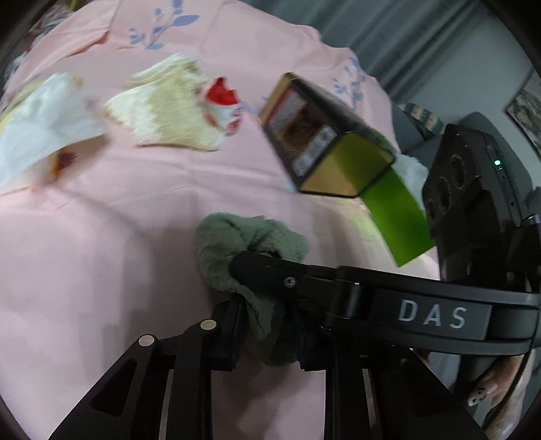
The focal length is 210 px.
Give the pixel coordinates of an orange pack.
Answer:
(44, 125)

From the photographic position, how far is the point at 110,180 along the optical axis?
12.5 centimetres

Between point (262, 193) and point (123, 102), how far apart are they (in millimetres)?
183

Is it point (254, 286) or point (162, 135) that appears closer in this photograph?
point (254, 286)

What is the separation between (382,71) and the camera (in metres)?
0.865

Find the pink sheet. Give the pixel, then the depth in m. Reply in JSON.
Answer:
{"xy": [101, 254], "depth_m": 0.098}

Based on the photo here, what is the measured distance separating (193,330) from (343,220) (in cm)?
21.0

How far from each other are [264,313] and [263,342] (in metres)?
0.018

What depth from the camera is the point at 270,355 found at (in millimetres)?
100

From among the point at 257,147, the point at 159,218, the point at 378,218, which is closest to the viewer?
the point at 159,218

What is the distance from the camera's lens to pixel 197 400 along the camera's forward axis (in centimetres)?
4.2

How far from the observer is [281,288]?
87mm

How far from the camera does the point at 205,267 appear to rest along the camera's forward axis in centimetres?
11.6

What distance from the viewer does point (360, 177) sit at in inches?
9.44

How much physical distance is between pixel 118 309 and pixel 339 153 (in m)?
0.216

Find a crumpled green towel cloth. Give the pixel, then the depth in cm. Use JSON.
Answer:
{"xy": [223, 244], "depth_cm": 11.9}

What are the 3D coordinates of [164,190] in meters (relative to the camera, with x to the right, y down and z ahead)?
(-0.080, -0.032, 0.145)

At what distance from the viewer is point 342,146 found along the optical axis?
0.175 metres

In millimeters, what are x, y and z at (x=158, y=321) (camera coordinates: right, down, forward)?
(-62, 50, 98)

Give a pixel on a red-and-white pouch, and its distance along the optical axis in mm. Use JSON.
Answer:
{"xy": [223, 102], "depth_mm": 185}
